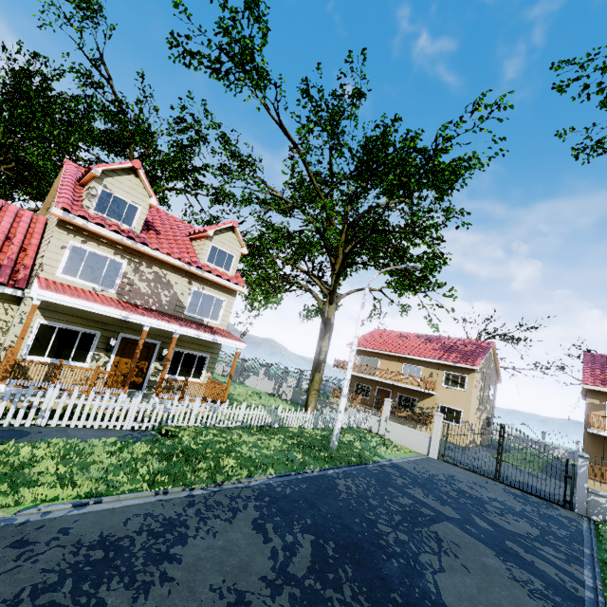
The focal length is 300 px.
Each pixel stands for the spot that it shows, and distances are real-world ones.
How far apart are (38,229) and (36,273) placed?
3.58m

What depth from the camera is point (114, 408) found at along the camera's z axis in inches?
411

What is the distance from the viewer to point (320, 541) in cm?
625

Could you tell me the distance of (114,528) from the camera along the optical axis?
16.8ft

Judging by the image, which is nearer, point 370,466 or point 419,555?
point 419,555

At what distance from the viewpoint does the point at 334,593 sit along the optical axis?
4.88 meters

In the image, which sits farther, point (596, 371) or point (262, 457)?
point (596, 371)

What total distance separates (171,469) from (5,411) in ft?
16.5

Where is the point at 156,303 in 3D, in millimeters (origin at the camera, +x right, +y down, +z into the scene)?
(-6553, -21, 13484)

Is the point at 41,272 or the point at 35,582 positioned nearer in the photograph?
the point at 35,582

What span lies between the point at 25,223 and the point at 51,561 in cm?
1348

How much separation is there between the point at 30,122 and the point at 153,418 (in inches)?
714

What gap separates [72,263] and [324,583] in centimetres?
1254

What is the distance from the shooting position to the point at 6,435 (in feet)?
23.5

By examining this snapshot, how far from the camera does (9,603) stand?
3469mm

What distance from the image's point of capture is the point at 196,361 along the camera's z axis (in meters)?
15.1

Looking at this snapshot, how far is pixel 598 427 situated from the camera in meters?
18.7

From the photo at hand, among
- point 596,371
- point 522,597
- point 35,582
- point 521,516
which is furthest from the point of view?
point 596,371

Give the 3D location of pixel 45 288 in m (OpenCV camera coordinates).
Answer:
(-7.82, -0.44, 9.18)

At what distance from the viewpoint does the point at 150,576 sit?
4328 millimetres

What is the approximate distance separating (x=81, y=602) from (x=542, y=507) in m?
16.5

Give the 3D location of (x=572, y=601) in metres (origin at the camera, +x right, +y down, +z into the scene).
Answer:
(5.63, 6.25, 6.36)

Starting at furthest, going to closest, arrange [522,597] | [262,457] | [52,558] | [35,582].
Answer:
[262,457], [522,597], [52,558], [35,582]
